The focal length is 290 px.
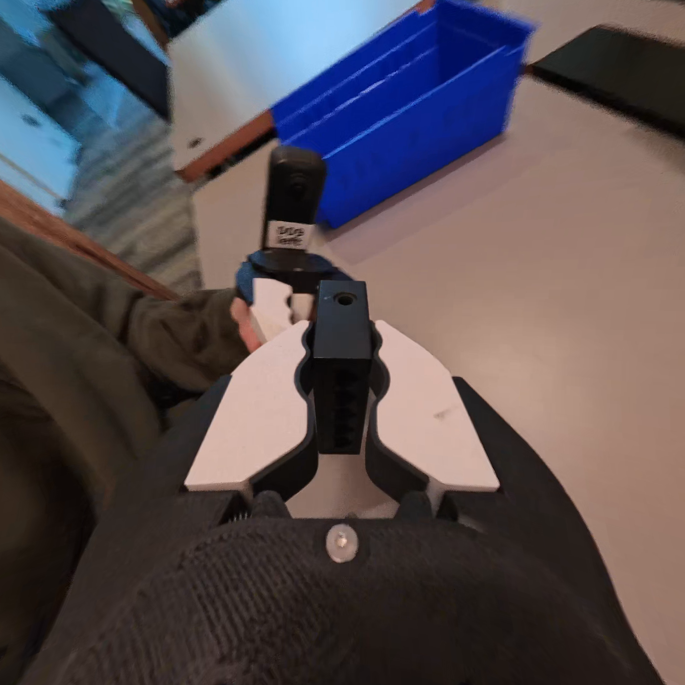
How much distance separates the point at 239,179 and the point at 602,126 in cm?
58.5

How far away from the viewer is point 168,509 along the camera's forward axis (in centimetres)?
5.8

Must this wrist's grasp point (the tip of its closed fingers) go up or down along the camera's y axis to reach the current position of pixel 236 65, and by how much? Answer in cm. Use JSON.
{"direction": "up", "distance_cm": 74.5}

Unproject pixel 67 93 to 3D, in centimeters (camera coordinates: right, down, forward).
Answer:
(-379.3, -343.4, 396.0)

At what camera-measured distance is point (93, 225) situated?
272.4 centimetres

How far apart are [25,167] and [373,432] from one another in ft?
16.349

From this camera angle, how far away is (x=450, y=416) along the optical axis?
0.080 metres

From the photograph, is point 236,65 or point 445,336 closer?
point 445,336

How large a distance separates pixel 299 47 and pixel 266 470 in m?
0.940

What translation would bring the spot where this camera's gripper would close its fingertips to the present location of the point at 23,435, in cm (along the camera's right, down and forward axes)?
(-26.1, 8.4, 9.1)

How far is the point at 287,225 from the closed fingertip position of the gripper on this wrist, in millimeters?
151

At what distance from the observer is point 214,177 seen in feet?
2.164

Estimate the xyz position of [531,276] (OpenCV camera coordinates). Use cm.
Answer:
(19.3, -6.7, 29.4)

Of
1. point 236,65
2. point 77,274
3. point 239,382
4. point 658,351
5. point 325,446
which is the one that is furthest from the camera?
point 236,65

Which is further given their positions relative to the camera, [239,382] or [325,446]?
[325,446]

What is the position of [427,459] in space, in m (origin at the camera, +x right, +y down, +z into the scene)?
(0.020, 0.028, 0.069)

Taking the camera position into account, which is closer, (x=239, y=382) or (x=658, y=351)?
(x=239, y=382)

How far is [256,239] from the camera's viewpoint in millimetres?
490

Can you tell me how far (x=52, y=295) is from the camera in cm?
28.7

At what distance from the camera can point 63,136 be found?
3937 mm

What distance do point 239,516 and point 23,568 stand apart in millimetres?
295

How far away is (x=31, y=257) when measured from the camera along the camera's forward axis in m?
0.296

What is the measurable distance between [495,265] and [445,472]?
30.9 cm

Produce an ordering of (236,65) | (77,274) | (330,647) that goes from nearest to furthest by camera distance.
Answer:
(330,647), (77,274), (236,65)

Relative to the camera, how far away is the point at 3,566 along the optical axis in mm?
205

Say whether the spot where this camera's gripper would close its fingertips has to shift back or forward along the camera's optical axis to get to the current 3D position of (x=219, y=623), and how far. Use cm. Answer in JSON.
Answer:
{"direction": "back", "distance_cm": 10.3}

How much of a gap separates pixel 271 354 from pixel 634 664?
100 millimetres
